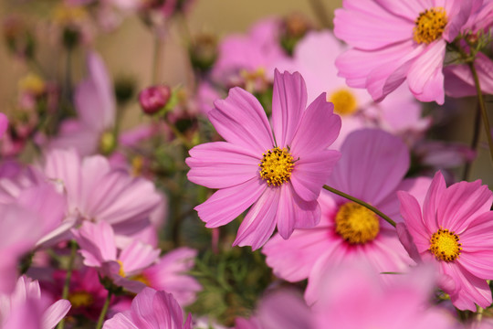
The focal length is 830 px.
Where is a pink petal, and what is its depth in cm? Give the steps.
Location: (288, 105)
Edges: (283, 147), (290, 74)
Apparent size = √((290 − 283)² + (147 − 74)²) = 73 px
Real size ≈ 2.8 cm
Distance from the camera = focal length × real size ÷ apparent size = 830 × 2.8 ÷ 73 = 31.8 cm
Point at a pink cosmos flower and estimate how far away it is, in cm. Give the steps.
Location: (267, 161)
Edges: (234, 243), (303, 80)
Apparent size = √((303 − 234)² + (243 − 80)²) = 177 px
Real size ≈ 6.8 cm
Distance from the camera = focal length × real size ÷ apparent size = 830 × 6.8 ÷ 177 = 31.9 cm
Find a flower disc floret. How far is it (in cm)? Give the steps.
Location: (356, 223)
Edges: (337, 212), (376, 235)
Apparent size = √((376 − 337)² + (235 − 212)²) = 45 px
Real size ≈ 1.9 cm
Distance from the camera = focal length × real size ÷ apparent size = 830 × 1.9 ÷ 45 = 35.0 cm
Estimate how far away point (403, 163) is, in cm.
34.4
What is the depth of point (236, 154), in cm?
32.9
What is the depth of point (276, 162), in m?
0.324
